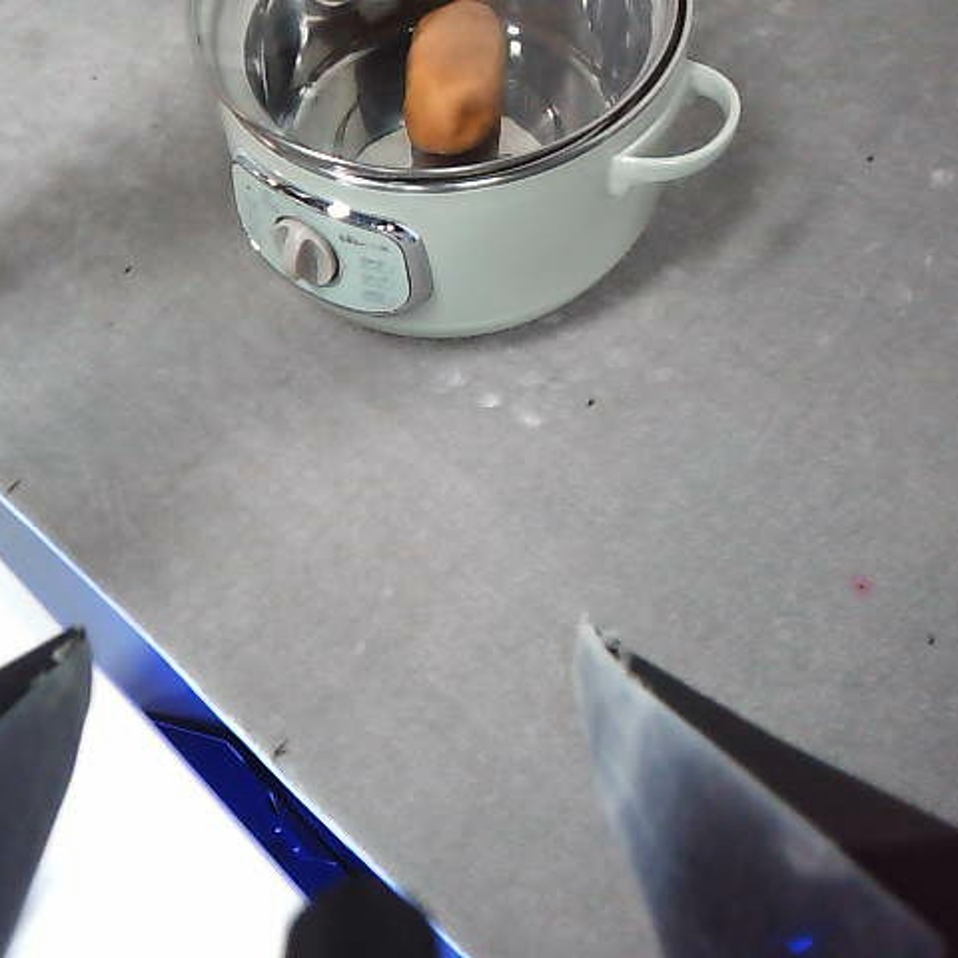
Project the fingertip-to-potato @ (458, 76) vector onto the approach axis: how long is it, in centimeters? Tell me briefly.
That'd be 39.9 centimetres.
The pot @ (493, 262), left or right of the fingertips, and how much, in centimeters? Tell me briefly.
Looks like 7.2 centimetres right.
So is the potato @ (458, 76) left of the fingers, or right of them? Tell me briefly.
Should be right.
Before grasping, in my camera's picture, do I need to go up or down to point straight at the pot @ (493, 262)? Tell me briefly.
It's up.
